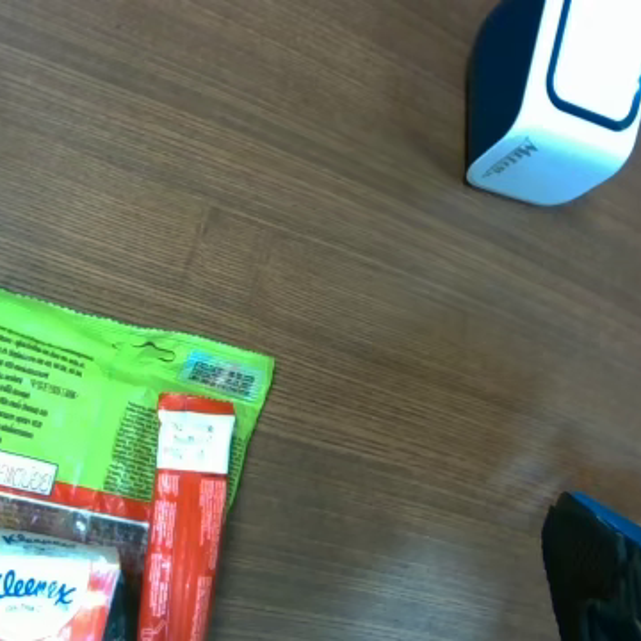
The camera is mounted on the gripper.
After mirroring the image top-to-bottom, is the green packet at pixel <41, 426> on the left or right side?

left

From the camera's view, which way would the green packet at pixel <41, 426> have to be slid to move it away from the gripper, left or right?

left

